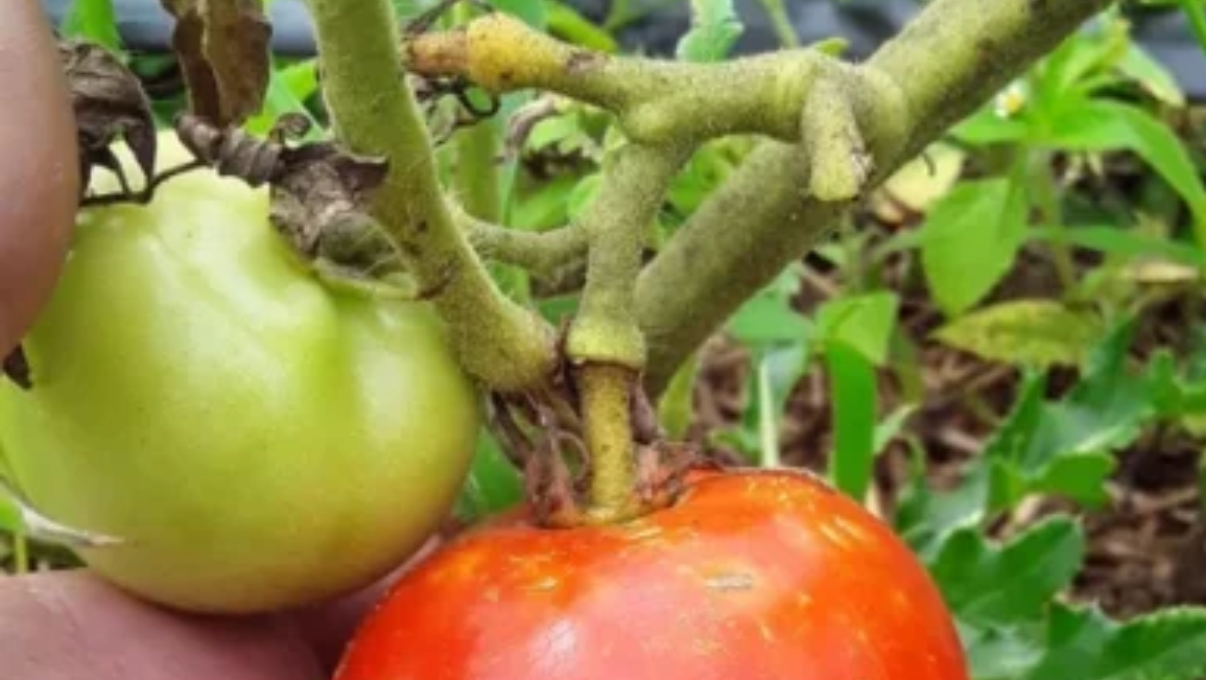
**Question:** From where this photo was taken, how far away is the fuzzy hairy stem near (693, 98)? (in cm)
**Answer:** 33.9 centimeters or so.

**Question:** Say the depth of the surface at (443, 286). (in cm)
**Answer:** Close to 33.8 centimeters.

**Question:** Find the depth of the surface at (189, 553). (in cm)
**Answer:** About 34.6 centimeters.

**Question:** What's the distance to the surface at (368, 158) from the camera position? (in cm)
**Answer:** The depth is 32.1 centimeters.

